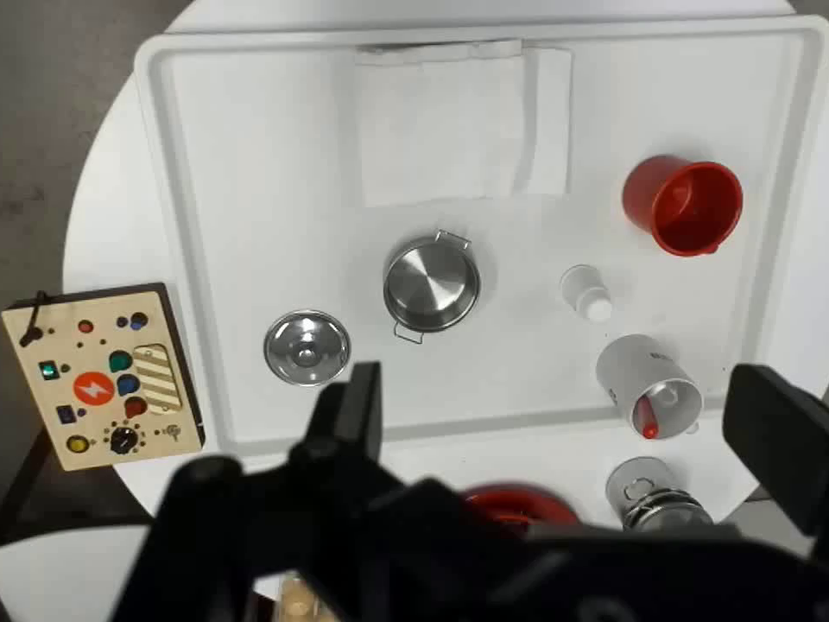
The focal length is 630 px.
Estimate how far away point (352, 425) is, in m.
0.126
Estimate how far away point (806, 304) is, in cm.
73.5
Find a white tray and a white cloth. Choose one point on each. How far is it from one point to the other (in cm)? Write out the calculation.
White tray: pixel (697, 89), depth ≈ 62.7 cm
White cloth: pixel (463, 102), depth ≈ 59.6 cm
Offset across the image ≈ 23.4 cm
Depth offset = 62.7 − 59.6 = 3.1 cm
Total distance = √(offset across the image² + depth offset²) = √(23.4² + 3.1²) = 23.6 cm
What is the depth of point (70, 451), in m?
0.684
